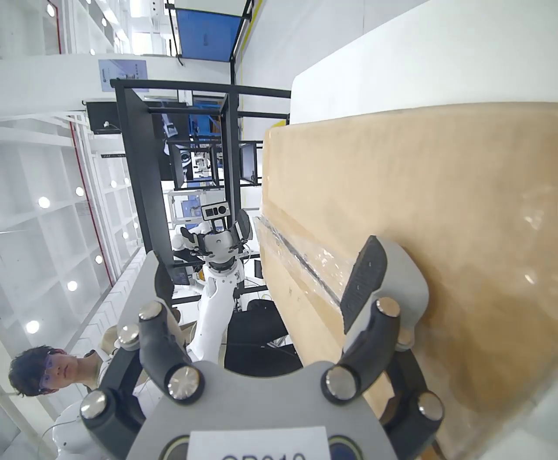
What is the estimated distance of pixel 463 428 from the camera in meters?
0.077

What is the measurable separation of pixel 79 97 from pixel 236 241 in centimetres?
379.6

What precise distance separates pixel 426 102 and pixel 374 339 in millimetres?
286

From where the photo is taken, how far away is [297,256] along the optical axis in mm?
219

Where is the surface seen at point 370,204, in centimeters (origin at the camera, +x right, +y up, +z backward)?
(5.2, 1.1, -11.1)

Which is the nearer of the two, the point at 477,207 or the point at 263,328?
the point at 477,207

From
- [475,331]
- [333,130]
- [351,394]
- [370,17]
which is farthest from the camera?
[370,17]

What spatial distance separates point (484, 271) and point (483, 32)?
9.82 inches

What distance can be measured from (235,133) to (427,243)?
0.718 meters

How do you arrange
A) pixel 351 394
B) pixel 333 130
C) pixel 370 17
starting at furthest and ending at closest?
1. pixel 370 17
2. pixel 333 130
3. pixel 351 394

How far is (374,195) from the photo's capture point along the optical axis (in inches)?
4.25

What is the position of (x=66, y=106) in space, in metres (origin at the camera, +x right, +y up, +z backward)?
(-2.787, 1.638, -2.637)

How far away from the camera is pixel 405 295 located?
0.075 m

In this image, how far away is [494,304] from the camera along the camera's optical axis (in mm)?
66

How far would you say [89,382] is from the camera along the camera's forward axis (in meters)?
0.792

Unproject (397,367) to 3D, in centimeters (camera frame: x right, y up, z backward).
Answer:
(4.4, -5.0, -7.3)

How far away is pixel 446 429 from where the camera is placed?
0.083 meters

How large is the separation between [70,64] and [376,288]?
4.129 meters

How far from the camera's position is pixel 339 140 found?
13.2 centimetres

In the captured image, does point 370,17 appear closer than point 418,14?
No

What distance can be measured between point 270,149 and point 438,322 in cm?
24.0

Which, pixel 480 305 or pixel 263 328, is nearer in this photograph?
pixel 480 305

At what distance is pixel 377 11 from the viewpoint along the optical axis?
85.7 cm
